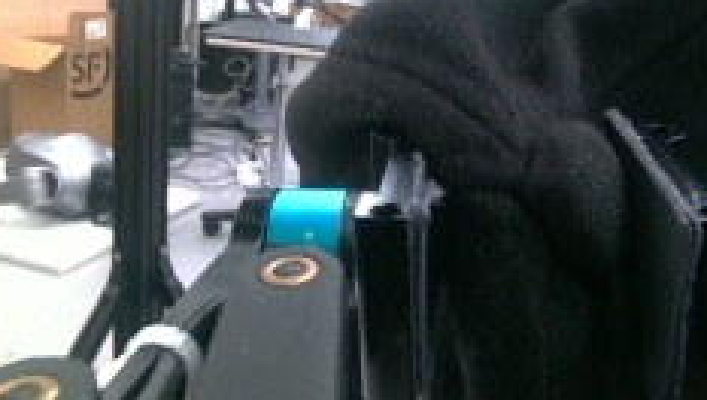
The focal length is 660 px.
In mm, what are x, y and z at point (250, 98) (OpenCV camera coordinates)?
(-572, -585, 3832)

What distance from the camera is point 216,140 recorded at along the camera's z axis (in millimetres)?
3573

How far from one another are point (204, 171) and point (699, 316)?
121.64 inches

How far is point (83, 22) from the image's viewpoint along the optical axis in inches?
109.04

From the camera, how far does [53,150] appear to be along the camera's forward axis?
2311 millimetres

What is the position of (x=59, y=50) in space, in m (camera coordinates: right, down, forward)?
(-1.132, -0.594, 2.707)

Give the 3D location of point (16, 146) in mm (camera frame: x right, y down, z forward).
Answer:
(-1097, -185, 2347)

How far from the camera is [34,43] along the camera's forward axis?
9.003 ft

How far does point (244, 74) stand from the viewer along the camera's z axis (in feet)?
12.31

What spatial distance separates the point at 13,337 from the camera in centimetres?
174.5

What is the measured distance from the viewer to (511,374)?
0.11 metres

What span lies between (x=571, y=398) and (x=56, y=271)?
212.5cm

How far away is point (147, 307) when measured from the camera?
1.44 meters

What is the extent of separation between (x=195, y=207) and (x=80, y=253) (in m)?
0.58

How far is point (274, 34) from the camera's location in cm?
214.1

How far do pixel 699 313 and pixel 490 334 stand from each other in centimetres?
4.3
